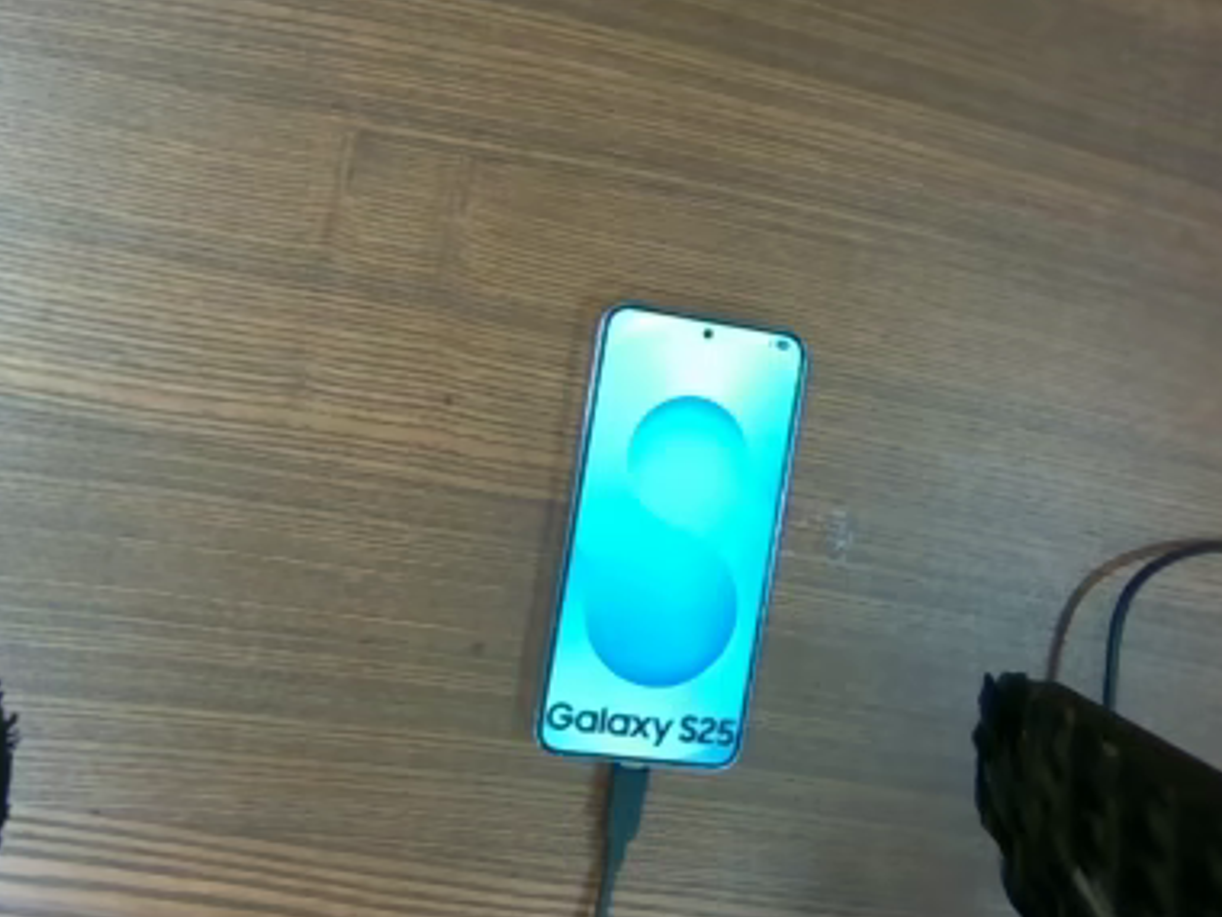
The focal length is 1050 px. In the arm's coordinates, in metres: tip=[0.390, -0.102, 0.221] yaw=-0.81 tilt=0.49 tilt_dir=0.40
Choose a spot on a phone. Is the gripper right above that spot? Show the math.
Phone: at (693, 374)
Where the gripper would land: (372, 463)
Offset right in the image: about 0.102 m
Offset up in the image: about 0.029 m
Image right, in the arm's axes = (cos(yaw), sin(yaw)) = (cos(-0.81), sin(-0.81)) = (0.689, -0.724)
Image up, in the arm's axes = (-sin(yaw), cos(yaw)) = (0.724, 0.689)
Move = offset right * image right + offset up * image up = 0.102 * (0.689, -0.724) + 0.029 * (0.724, 0.689) = (0.091, -0.054) m
Goal = tip + move = (0.390, -0.102) + (0.091, -0.054) = (0.481, -0.156) m
Distance to move = sqrt(0.091^2 + (-0.054)^2) = 0.106 m
Lined up (within 0.02 m)? 0.106 >= 0.02, so no
